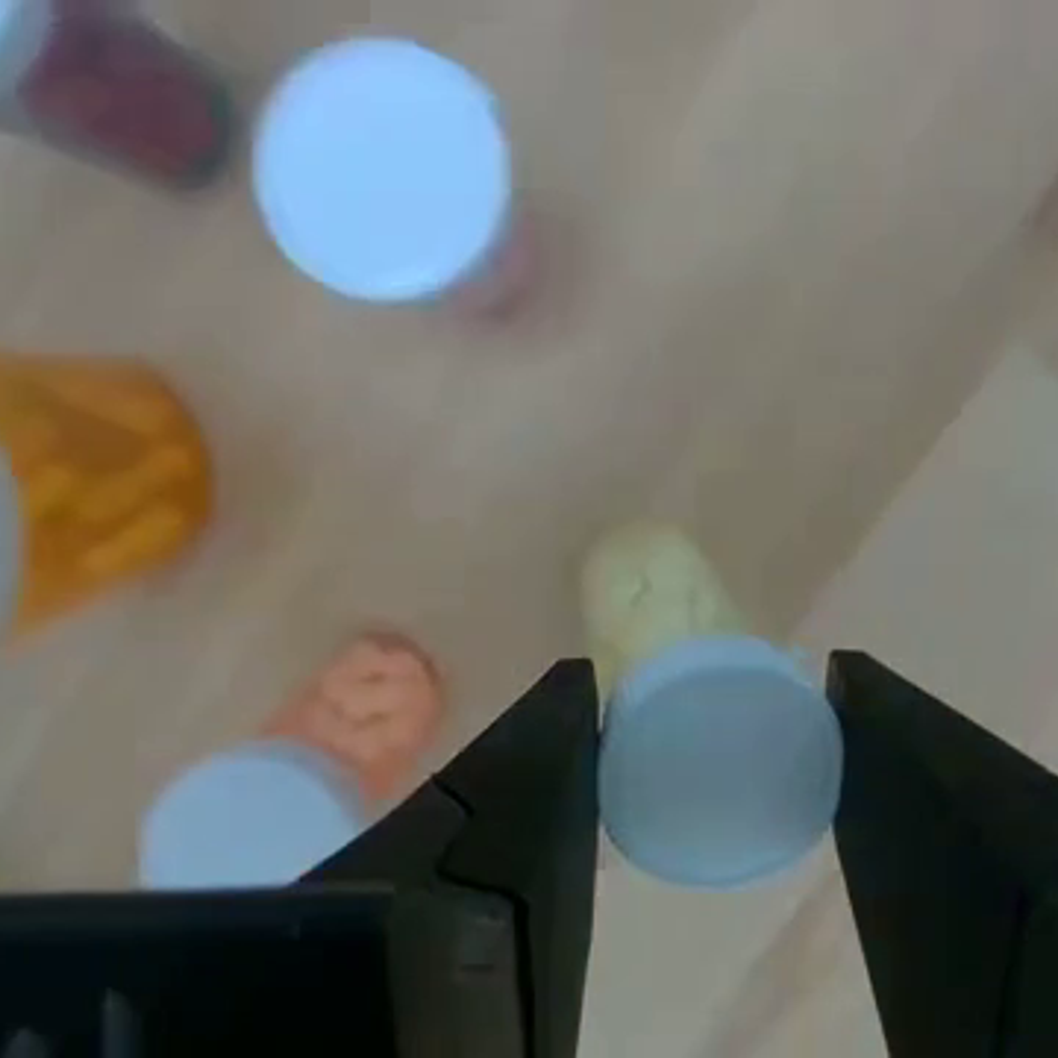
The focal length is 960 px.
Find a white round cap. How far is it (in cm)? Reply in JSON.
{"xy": [718, 759], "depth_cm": 9.3}
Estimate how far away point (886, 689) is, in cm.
9.5
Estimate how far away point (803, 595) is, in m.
0.214
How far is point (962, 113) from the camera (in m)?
0.154
